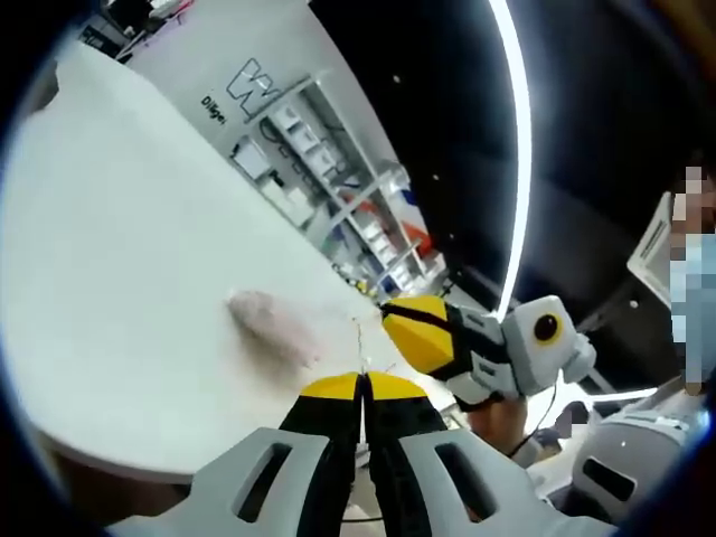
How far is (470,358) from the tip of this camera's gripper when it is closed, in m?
0.082

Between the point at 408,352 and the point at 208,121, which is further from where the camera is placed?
the point at 208,121

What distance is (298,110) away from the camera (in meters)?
2.330

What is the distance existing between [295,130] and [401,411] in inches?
105.72

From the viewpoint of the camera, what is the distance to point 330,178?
3367 mm

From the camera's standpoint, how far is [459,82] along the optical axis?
6.044 feet

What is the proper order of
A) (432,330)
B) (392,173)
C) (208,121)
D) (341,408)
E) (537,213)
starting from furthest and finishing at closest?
(392,173) → (537,213) → (208,121) → (432,330) → (341,408)

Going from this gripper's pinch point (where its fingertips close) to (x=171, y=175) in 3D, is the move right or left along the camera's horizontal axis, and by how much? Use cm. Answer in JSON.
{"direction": "left", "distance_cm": 23.8}

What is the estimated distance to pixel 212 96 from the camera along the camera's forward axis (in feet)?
5.426

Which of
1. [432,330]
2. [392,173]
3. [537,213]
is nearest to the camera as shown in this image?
[432,330]

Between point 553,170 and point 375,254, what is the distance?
2874 mm

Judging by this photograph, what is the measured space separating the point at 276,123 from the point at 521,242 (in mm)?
3708

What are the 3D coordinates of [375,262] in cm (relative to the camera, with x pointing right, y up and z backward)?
(22.3, 12.3, -413.6)

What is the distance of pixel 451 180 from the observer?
3.554m

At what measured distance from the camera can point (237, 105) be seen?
191.6cm

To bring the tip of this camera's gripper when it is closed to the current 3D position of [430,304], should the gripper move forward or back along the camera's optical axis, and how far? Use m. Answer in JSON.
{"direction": "forward", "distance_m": 0.043}

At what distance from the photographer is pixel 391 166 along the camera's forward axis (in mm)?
3434

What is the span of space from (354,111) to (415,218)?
2.683m

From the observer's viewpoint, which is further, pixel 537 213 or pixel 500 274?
pixel 500 274

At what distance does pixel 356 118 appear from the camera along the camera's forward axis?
2.938 m

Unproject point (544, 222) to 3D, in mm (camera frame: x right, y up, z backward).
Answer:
(2481, 646, -2502)

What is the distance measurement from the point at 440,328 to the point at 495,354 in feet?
0.197

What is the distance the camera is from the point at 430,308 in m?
0.165

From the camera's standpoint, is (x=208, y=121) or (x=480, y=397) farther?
(x=208, y=121)

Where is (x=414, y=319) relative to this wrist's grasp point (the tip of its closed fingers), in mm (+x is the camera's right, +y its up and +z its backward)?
(39, 16, -36)

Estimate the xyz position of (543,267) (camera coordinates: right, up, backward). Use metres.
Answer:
(3.029, 0.025, -3.147)

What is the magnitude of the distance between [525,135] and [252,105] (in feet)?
9.591
